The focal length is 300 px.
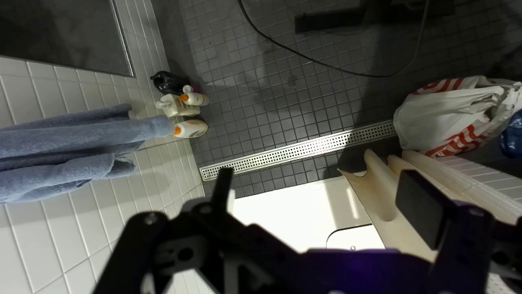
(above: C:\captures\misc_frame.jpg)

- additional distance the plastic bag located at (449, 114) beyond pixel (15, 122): 0.41 metres
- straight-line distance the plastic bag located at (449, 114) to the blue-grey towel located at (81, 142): 1.15 metres
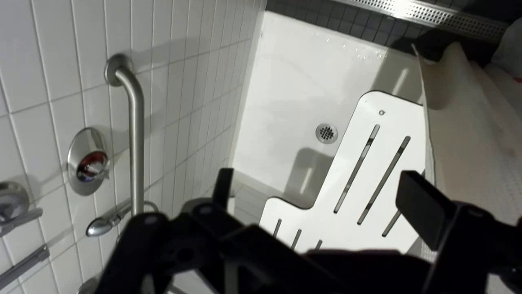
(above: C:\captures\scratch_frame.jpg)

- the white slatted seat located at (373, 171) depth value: 0.97 metres
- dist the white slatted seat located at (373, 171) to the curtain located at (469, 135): 0.44 metres
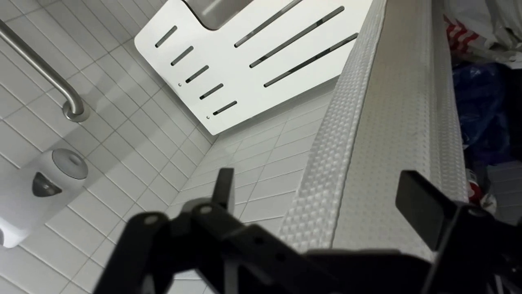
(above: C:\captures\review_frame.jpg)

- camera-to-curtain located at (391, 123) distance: 0.36 metres
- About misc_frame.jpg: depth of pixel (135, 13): 1.32 metres
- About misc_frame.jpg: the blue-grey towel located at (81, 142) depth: 0.66 metres
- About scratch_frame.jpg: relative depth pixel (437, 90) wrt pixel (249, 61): -0.64 metres
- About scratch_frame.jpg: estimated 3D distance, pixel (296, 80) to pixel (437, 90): 0.77 metres
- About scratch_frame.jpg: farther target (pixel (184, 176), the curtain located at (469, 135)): pixel (184, 176)
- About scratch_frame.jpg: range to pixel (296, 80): 1.50 metres
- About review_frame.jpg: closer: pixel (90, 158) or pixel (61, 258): pixel (61, 258)
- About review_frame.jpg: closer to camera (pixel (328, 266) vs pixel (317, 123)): pixel (328, 266)
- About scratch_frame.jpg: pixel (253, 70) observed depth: 1.57 metres
